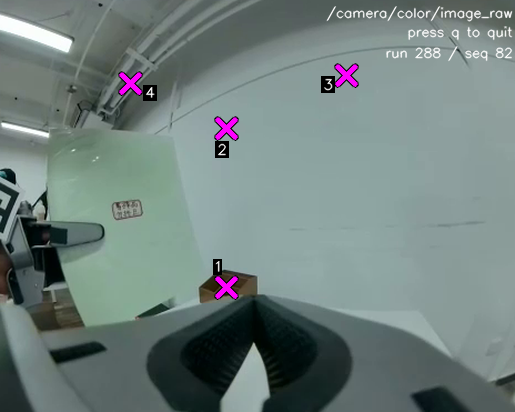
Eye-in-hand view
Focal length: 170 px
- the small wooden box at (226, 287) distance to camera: 62.4 centimeters
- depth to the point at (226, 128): 114.6 centimeters
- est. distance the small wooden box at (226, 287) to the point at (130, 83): 247.0 centimeters
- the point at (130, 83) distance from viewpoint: 148.2 centimeters
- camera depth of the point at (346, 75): 77.9 centimeters
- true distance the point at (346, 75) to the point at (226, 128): 84.5 centimeters
